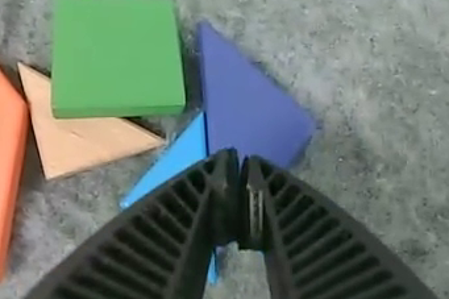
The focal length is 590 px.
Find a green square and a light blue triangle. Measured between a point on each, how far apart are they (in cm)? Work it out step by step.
Green square: pixel (117, 62), depth ≈ 16.6 cm
Light blue triangle: pixel (187, 150), depth ≈ 16.8 cm
Offset across the image ≈ 3.1 cm
Depth offset = 16.8 - 16.6 = 0.2 cm
Total distance = √(offset across the image² + depth offset²) = √(3.1² + 0.2²) = 3.1 cm
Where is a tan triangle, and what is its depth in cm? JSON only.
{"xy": [74, 146], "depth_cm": 16.4}
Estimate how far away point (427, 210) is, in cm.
18.3
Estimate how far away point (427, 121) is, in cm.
19.1
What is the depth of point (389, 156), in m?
0.186
